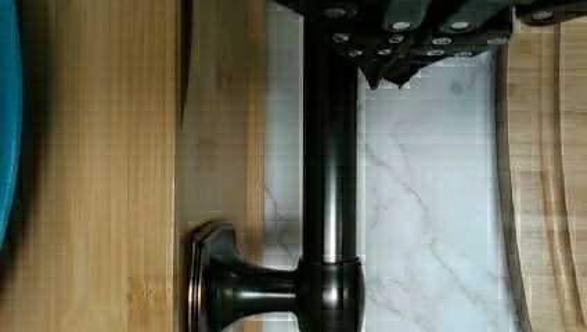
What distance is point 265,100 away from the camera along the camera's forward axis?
0.796 feet

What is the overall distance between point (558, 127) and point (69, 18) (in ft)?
0.712

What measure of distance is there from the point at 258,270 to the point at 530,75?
0.541 feet

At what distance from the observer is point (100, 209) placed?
0.130m

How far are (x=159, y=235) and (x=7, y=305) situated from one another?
0.181 feet

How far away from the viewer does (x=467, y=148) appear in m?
0.230

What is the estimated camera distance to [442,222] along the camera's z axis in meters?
0.231

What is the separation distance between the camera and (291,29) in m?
0.242

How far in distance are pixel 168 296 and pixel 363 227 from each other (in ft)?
0.435

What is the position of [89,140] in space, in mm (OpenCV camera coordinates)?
(-64, -6, 131)

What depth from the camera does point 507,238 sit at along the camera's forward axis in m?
0.225

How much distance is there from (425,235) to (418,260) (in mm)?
14

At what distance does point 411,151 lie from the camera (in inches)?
9.24

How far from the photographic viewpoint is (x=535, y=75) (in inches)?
8.33

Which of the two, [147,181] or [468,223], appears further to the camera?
[468,223]

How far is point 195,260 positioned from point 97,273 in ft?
0.095

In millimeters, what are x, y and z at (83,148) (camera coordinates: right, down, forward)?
(-66, -4, 131)

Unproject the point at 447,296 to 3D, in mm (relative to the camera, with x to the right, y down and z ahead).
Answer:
(79, 73, 230)

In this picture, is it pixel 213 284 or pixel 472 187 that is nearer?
pixel 213 284

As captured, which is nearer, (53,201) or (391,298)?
(53,201)

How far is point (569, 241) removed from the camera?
0.215 m
